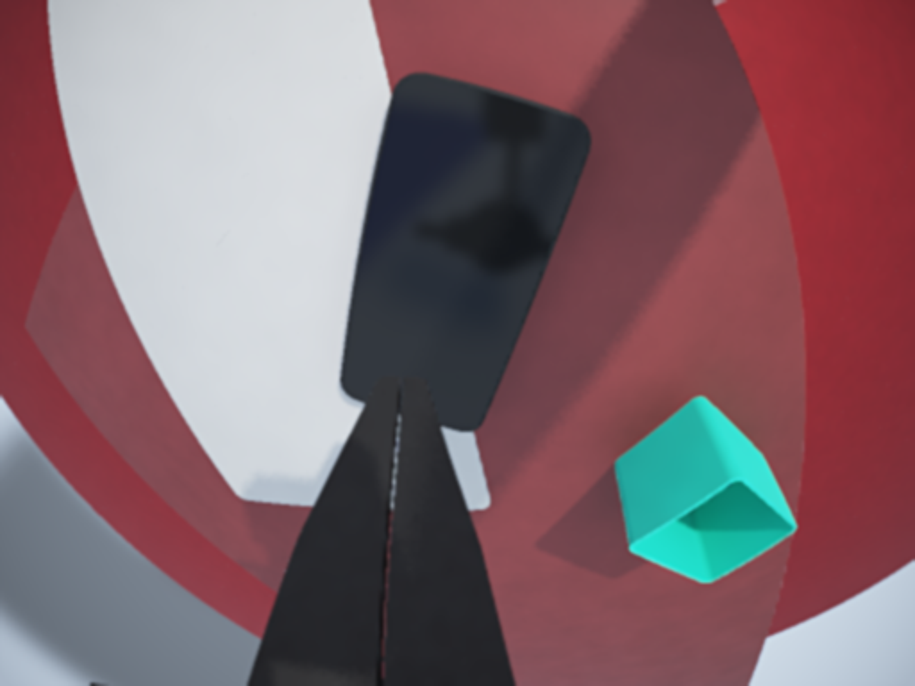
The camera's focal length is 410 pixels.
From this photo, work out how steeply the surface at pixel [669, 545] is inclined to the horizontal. approximately 90°
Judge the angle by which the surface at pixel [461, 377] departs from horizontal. approximately 0°
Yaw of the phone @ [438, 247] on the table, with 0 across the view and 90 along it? approximately 75°
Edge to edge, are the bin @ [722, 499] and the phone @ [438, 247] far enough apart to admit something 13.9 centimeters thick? no
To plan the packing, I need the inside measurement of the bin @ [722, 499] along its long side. approximately 8.6 centimeters
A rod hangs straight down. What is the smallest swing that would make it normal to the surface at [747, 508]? approximately 90°
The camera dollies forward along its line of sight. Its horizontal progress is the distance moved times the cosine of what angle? approximately 58°
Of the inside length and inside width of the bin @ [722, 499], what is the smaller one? approximately 6.4 centimeters
